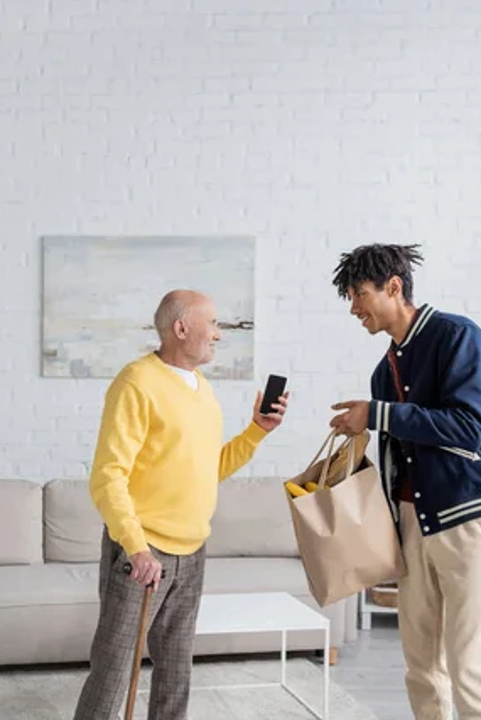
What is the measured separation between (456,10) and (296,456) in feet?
7.44

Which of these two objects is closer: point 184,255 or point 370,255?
point 370,255

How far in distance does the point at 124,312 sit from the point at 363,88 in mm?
1574

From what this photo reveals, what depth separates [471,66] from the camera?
18.5ft

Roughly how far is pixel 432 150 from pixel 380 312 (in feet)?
9.61

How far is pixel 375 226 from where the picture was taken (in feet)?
18.6

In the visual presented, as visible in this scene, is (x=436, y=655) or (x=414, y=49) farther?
(x=414, y=49)

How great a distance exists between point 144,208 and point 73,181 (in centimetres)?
36

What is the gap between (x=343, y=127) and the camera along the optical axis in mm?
5640

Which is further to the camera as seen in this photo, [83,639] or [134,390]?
[83,639]

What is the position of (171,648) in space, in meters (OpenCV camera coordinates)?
(-0.18, 0.76, 3.04)

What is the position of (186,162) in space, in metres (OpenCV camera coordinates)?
(-0.26, -0.94, 5.60)

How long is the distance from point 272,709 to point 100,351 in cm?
211

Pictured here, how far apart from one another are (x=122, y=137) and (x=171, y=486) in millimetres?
3079

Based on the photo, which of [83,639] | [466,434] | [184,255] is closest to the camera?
[466,434]

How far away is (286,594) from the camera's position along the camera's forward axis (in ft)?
14.5

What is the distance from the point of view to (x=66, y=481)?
513 cm

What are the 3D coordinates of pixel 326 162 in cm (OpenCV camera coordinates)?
(41, -95, 564)

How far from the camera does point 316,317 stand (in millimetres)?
5655

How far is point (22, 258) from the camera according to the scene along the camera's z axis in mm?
5566

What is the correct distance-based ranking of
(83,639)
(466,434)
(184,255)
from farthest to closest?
(184,255)
(83,639)
(466,434)

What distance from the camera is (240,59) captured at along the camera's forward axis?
5.60 meters

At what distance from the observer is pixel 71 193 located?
18.3ft
